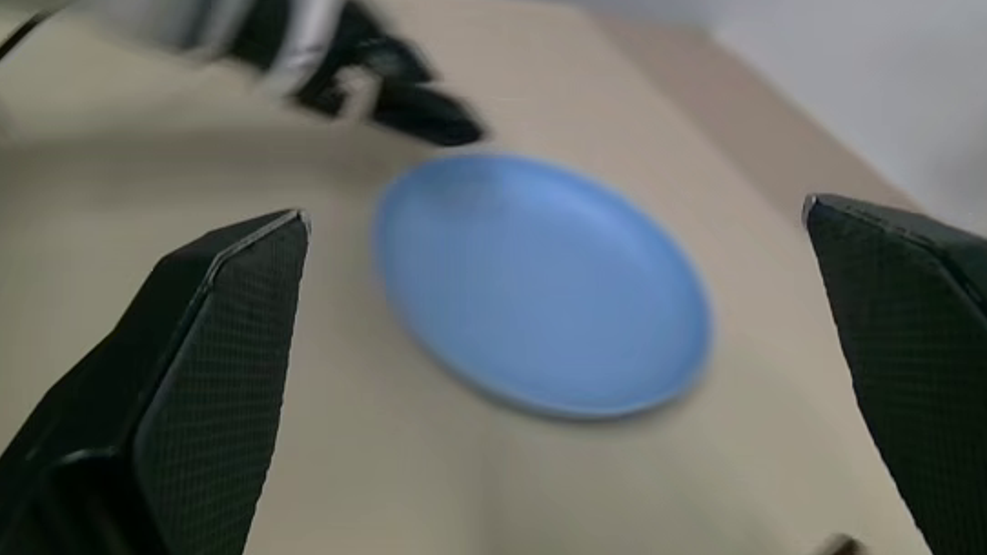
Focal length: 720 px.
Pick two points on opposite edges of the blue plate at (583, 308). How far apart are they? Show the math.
Actual span ≈ 18.7 cm
Edges: (381, 208), (702, 368)
Span in the image = √((702 - 381)² + (368 - 208)²) = 359 px
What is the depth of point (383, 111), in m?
0.41
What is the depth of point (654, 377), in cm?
36.0
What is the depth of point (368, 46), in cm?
37.4
